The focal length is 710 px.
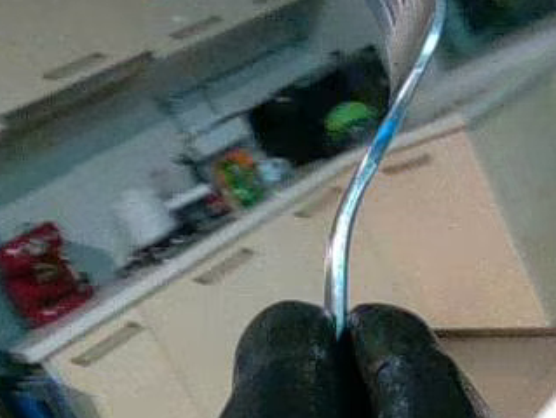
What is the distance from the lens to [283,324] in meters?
0.087

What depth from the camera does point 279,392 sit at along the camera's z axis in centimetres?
7.0

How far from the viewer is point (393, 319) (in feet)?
0.289

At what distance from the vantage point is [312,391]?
71 millimetres

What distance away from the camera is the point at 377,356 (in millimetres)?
80
